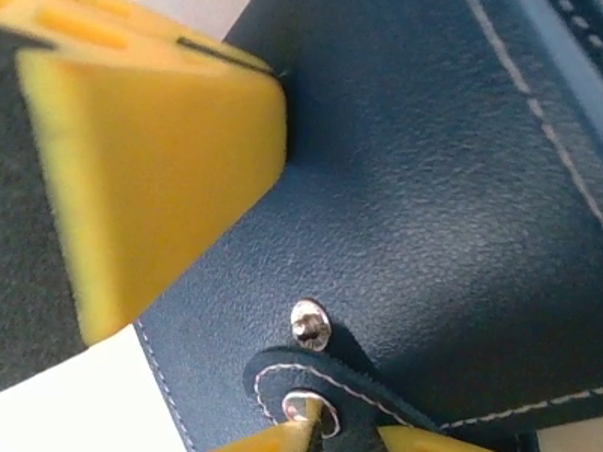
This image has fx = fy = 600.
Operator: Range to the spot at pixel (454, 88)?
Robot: Approx. 69 millimetres
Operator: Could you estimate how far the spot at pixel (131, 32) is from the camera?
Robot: Approx. 78 millimetres
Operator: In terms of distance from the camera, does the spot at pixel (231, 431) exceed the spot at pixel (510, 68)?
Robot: Yes
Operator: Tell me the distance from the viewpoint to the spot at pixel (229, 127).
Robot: Approx. 78 millimetres
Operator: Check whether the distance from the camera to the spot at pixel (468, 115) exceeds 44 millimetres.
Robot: Yes
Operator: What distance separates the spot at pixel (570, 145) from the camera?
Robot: Approx. 61 millimetres
